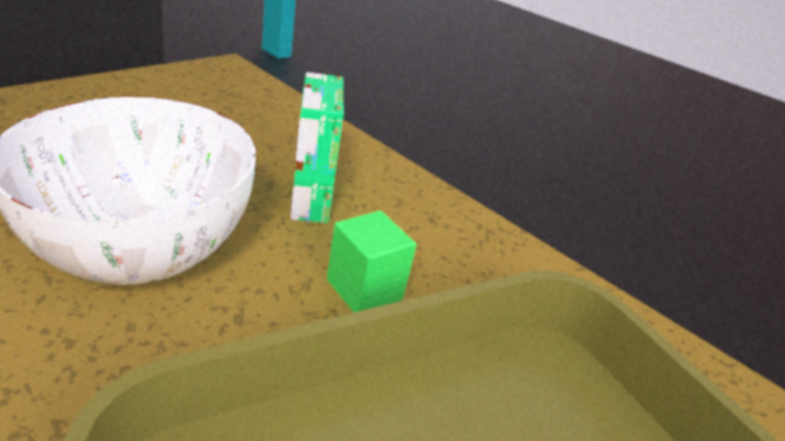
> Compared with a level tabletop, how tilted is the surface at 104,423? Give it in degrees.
about 89°
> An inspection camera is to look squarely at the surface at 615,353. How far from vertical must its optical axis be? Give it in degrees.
about 90°
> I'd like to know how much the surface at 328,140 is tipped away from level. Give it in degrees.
about 90°
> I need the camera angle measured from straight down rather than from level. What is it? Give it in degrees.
about 55°
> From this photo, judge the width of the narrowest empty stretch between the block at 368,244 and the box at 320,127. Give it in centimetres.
about 5.6 centimeters
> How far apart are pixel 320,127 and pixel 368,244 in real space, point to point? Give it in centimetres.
about 10.0 centimeters
